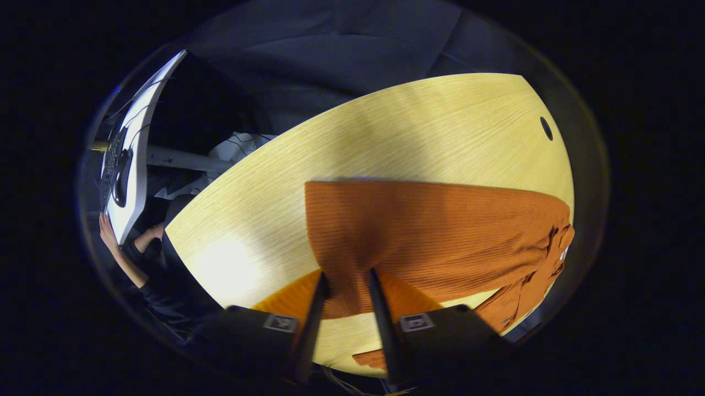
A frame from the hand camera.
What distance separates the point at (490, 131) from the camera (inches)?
It's roughly 5.3 in from the lens.
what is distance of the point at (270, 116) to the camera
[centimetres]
It's roughly 73.9 cm from the lens.
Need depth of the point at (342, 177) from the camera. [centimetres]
Roughly 13.3 cm.
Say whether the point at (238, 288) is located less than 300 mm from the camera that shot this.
yep
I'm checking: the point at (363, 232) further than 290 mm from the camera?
nope
